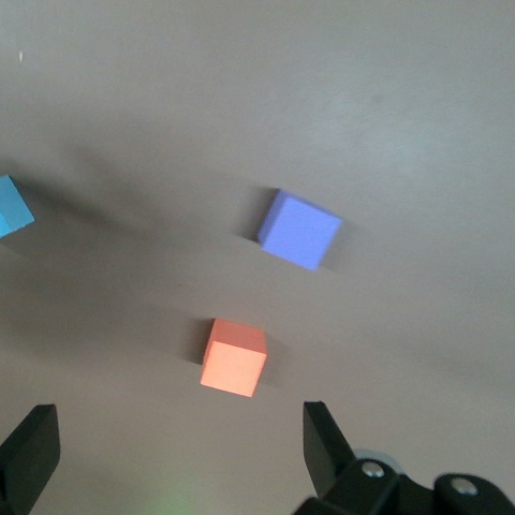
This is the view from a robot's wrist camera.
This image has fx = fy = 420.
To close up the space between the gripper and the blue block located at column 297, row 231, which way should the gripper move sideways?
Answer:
right
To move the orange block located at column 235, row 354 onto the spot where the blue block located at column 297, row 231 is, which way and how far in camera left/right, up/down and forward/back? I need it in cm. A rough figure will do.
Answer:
6 cm to the right, then 14 cm up, then 5 cm back
